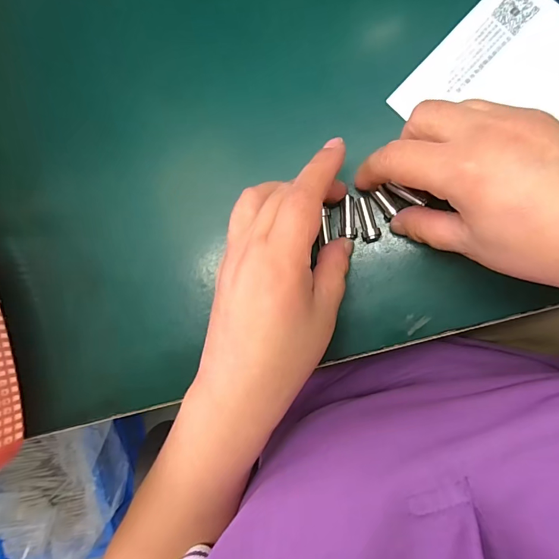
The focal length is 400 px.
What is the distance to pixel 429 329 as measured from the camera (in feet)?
0.777

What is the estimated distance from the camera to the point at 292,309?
0.618ft

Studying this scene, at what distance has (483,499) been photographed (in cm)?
17.2

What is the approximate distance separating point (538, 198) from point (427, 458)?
0.421 feet

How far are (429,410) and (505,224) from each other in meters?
0.113

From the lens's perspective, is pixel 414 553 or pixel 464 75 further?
pixel 464 75

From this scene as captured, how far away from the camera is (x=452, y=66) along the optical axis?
231 mm

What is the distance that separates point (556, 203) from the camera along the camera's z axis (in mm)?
149

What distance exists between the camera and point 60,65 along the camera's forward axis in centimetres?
38.2

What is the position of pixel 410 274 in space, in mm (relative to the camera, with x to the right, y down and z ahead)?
(82, -3, 238)

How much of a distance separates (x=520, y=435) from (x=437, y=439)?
0.040 m

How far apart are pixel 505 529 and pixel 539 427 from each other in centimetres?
5.1

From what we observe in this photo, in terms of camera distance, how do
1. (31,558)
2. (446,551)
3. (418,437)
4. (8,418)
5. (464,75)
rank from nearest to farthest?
1. (446,551)
2. (418,437)
3. (464,75)
4. (8,418)
5. (31,558)

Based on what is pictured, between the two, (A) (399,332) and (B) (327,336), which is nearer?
(B) (327,336)

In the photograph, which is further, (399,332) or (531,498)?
(399,332)

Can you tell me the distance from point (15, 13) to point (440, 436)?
46.3 centimetres

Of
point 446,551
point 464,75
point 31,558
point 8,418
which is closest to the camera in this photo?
point 446,551

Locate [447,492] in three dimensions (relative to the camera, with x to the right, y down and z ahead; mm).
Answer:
(78, 98, 176)

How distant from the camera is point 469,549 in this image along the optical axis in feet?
0.514

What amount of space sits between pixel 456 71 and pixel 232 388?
0.224 meters

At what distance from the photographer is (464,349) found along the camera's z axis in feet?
1.187

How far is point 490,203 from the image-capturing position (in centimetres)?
16.1

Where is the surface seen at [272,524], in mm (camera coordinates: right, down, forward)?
(-3, 121, 197)
